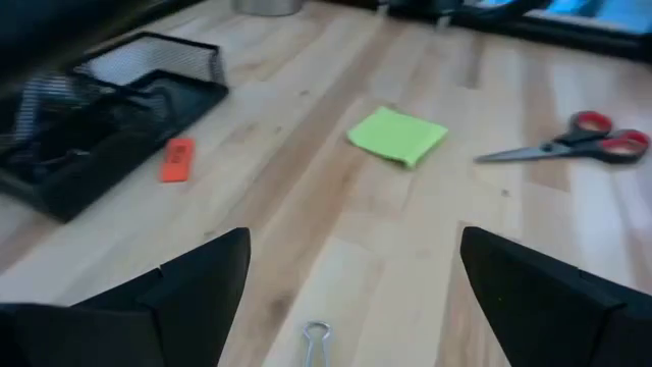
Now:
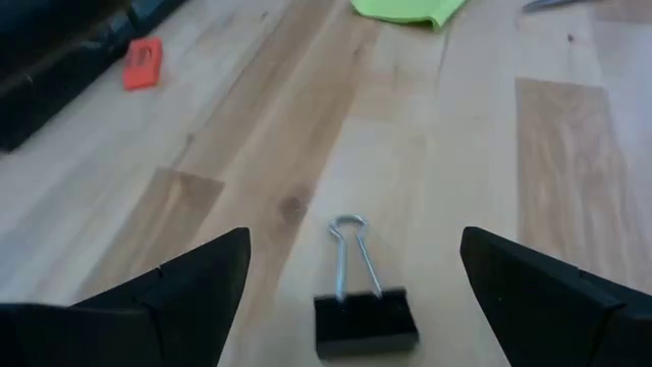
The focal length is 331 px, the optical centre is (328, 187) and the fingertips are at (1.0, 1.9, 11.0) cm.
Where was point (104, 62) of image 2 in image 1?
[147, 150]
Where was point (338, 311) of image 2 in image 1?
out of view
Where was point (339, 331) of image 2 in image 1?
out of view
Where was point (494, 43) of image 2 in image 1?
[448, 187]
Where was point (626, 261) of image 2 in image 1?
out of view
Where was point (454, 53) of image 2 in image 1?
[419, 191]
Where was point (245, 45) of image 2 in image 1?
[259, 155]
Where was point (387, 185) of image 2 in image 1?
[350, 300]
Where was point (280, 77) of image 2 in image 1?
[283, 192]
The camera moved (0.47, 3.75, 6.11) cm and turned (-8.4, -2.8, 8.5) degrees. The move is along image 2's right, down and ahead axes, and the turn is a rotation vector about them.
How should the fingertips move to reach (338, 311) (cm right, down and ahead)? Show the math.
Same point in image 1: out of view, so can't triangulate
Depth by eye ~ 11.0 cm
Right of the camera = (x - centre x) * depth / focal length = (338 - 328) * 11.0 / 331 = 0.3 cm
Down from the camera = (y - centre y) * depth / focal length = (311 - 187) * 11.0 / 331 = 4.1 cm
Offset = (right, down, depth) - fingertips = (0.3, 4.1, 11.0) - (1.0, 1.9, 11.0) = (-0.7, 2.2, 0.0) cm
Would the fingertips close on that exact spot? no
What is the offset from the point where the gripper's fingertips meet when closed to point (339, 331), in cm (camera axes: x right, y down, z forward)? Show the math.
Same point in image 1: out of view, so can't triangulate
Depth by eye ~ 10.4 cm
Right of the camera = (x - centre x) * depth / focal length = (339 - 328) * 10.4 / 331 = 0.3 cm
Down from the camera = (y - centre y) * depth / focal length = (331 - 187) * 10.4 / 331 = 4.5 cm
Offset = (right, down, depth) - fingertips = (0.3, 4.5, 10.4) - (1.0, 1.9, 11.0) = (-0.7, 2.6, -0.6) cm
Would the fingertips close on that exact spot? no
